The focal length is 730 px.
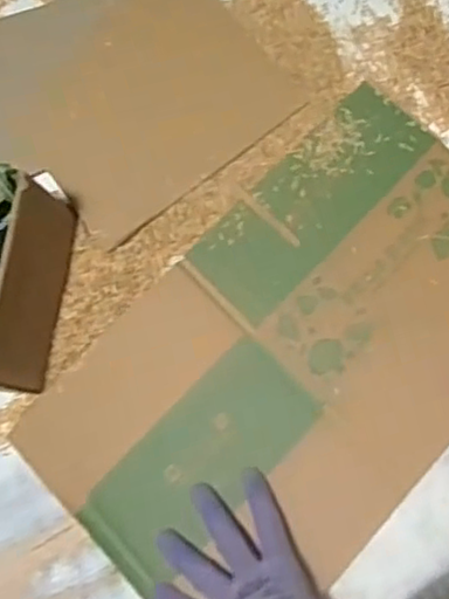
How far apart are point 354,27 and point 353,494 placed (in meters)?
0.45

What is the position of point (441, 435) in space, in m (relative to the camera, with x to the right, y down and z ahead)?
(0.185, 0.114, 0.635)

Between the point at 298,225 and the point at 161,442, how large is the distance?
21.9cm

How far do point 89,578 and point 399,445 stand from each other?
0.27m

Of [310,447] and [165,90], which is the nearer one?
[310,447]

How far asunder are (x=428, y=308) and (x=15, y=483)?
38.1cm

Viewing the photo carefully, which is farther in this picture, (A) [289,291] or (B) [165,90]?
(B) [165,90]

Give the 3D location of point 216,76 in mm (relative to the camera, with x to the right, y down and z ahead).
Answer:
(-9, -227, 727)

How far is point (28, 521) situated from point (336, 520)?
254 millimetres

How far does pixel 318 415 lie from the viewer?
2.113ft

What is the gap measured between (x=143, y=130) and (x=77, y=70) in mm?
102

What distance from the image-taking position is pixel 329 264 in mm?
659

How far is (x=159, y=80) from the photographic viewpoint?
733mm

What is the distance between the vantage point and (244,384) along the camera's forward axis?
25.86 inches

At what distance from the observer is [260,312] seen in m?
0.66

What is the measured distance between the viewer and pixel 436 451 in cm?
63.6

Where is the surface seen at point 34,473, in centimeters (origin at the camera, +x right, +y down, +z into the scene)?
(-15.5, 13.9, 68.7)

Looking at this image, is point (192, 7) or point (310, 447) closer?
point (310, 447)

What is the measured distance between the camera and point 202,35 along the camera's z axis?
29.14 inches

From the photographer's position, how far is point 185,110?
2.361 ft

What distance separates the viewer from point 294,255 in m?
0.67
